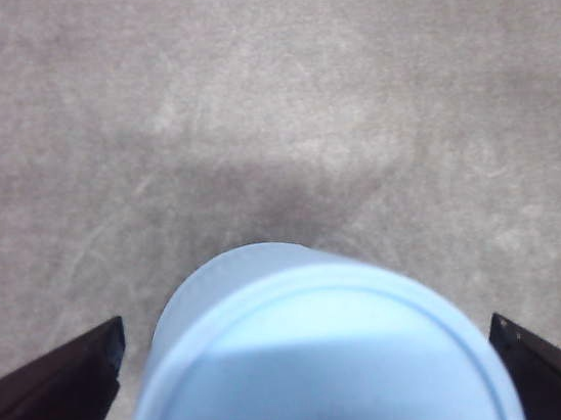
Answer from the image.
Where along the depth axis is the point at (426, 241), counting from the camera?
The distance from the camera to the point at (426, 241) is 18.1cm.

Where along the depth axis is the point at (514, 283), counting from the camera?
The distance from the camera to the point at (514, 283) is 18.2cm.

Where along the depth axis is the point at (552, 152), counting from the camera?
The distance from the camera to the point at (552, 152) is 19.3cm.

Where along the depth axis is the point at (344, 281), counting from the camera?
The distance from the camera to the point at (344, 281) is 6.8cm.

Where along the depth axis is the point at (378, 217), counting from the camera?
The distance from the camera to the point at (378, 217) is 18.1cm.

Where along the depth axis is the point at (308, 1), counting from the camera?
The distance from the camera to the point at (308, 1) is 19.5cm.

